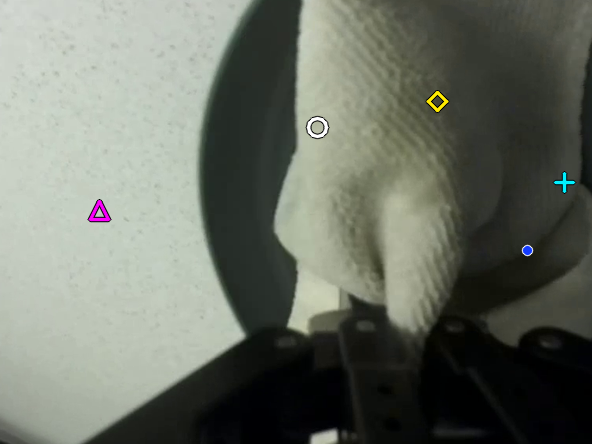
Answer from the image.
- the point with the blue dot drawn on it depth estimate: 16.4 centimetres
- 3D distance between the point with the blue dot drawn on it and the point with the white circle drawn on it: 7.1 centimetres
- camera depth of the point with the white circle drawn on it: 14.0 centimetres
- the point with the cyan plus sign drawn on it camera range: 16.0 centimetres
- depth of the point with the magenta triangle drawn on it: 31.1 centimetres
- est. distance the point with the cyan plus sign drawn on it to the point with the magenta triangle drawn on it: 23.5 centimetres
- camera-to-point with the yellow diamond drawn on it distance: 13.7 centimetres
